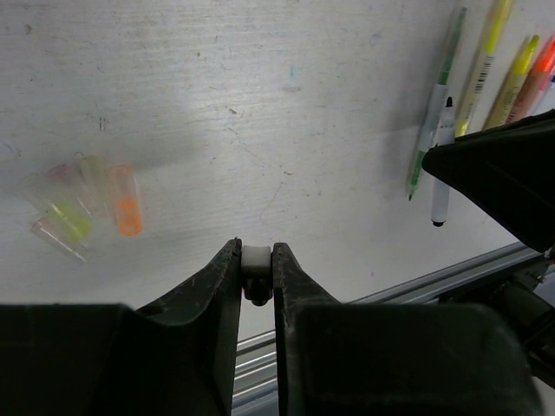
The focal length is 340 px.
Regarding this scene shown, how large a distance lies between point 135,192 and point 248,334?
169 mm

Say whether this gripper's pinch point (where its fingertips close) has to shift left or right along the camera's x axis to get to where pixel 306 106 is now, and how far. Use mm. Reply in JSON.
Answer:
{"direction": "right", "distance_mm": 27}

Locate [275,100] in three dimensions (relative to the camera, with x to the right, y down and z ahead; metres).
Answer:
(0.002, -0.064, 0.194)

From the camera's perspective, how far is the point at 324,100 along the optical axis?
0.681 feet

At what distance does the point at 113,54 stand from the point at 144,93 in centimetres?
2.1

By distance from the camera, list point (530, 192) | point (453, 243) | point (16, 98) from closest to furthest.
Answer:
1. point (16, 98)
2. point (530, 192)
3. point (453, 243)

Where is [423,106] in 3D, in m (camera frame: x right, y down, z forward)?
(0.109, -0.075, 0.241)

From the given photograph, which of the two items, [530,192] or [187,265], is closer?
[530,192]

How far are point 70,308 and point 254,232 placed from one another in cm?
20.5

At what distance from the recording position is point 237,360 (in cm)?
31.1

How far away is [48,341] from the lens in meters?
0.032

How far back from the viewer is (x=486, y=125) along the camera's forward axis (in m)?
0.279

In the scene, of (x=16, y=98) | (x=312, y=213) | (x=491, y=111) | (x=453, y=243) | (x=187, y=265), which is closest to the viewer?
(x=16, y=98)

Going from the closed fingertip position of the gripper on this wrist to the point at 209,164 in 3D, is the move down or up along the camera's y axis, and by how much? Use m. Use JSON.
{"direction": "up", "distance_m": 0.044}

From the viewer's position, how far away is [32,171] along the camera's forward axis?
16.3 cm

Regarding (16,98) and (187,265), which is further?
(187,265)

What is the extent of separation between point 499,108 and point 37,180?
32.0 centimetres

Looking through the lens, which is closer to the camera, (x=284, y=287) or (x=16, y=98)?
(x=284, y=287)

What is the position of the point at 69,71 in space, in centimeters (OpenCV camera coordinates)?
(-8.9, -6.2, 14.9)

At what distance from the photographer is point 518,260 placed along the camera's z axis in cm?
43.3

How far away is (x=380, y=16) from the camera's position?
7.60 inches

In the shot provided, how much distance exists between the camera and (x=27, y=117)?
0.151m

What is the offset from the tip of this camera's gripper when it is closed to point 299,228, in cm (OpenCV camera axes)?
(2.7, -0.4, 10.5)

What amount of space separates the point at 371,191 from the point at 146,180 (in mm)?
167

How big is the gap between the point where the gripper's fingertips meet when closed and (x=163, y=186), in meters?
0.078

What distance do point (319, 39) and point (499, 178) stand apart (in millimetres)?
123

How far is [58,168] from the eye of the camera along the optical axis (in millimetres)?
167
